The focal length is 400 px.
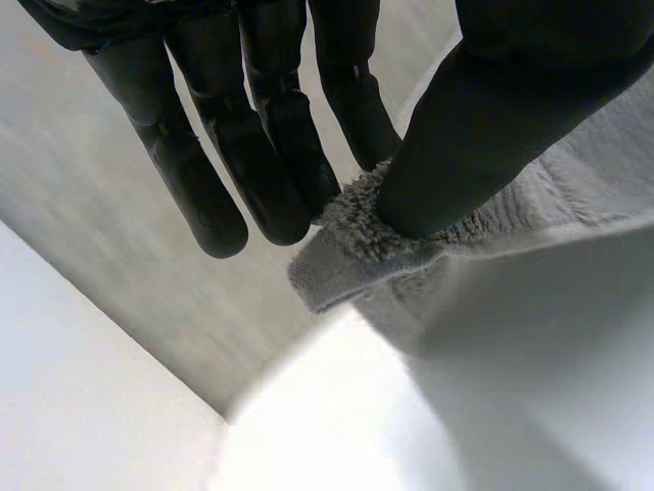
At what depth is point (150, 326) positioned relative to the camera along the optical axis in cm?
65.7

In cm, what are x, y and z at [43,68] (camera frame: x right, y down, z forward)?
(-40.8, -26.0, 57.0)

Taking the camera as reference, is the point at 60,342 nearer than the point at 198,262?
Yes

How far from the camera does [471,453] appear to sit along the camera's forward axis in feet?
0.922

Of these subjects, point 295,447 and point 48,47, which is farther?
point 48,47

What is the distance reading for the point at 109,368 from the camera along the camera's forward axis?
547mm

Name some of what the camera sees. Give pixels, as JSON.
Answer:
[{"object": "towel", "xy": [358, 257]}]

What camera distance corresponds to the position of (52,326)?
0.518 m

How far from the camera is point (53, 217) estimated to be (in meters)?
0.608

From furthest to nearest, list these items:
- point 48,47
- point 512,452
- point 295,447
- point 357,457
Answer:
1. point 48,47
2. point 295,447
3. point 357,457
4. point 512,452

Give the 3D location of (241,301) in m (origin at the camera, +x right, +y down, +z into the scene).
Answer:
(-0.144, 0.087, 0.671)

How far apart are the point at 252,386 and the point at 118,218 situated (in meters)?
0.355

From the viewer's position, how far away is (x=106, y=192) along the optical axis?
612 mm

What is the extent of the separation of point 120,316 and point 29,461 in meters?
0.296

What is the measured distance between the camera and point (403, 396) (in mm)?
382

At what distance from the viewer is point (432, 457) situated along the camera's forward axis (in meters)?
0.301

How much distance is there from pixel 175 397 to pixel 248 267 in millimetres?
230

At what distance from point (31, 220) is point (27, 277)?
0.353 ft
